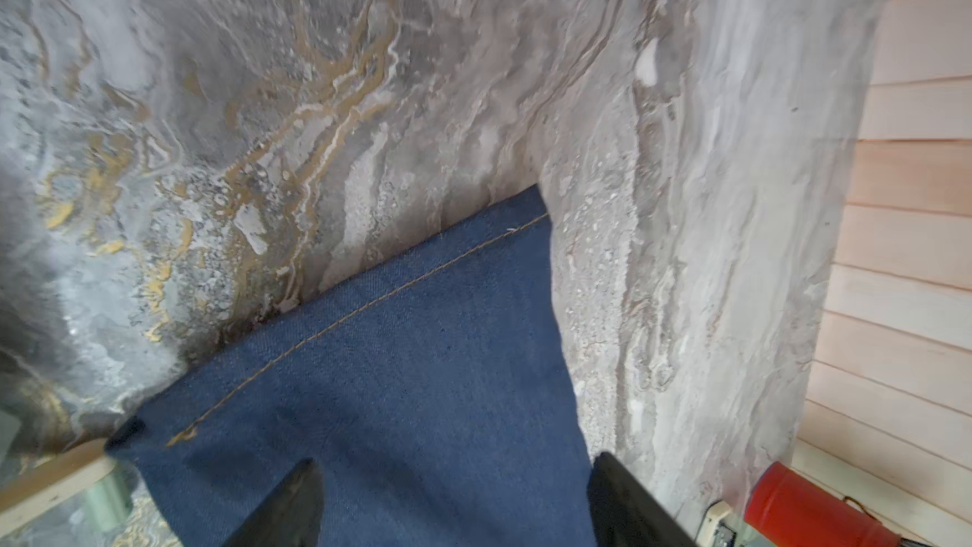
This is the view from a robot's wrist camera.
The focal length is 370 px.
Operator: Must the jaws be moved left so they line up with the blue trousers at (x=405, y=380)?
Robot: yes
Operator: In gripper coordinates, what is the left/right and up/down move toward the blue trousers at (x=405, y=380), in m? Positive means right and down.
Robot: [-0.023, 0.032]
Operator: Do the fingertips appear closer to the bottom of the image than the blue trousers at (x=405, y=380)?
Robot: yes
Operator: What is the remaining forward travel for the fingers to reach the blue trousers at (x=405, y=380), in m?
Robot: 0.063
